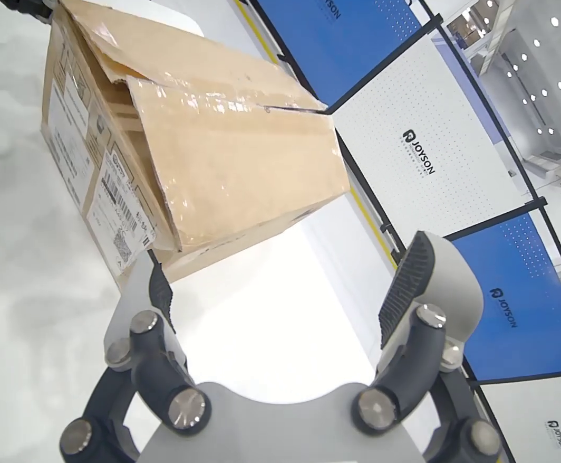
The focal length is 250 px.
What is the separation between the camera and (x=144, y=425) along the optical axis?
260 mm

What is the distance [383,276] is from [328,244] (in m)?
0.692

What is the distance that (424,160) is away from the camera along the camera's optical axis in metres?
2.003

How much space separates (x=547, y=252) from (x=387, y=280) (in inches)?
48.54

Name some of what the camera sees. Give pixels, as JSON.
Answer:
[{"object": "box", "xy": [217, 146]}]

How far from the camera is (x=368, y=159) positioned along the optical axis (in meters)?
2.279

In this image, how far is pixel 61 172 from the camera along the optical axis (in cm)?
29.9

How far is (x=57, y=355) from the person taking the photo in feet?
0.784

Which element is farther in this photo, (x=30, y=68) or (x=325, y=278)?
(x=325, y=278)

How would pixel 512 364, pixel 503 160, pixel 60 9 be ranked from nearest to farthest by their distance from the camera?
1. pixel 60 9
2. pixel 503 160
3. pixel 512 364

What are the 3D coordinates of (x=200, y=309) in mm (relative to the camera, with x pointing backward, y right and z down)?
(-342, -106, 104)

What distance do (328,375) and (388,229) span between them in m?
2.186

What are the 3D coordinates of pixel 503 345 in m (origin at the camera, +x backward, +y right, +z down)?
(-2.130, 2.018, 1.050)

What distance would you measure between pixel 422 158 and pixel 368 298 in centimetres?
123.8

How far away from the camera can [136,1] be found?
0.486m

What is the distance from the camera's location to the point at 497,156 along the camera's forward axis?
1.708 meters

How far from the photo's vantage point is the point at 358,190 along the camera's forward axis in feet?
7.832

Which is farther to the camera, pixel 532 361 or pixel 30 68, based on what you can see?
pixel 532 361
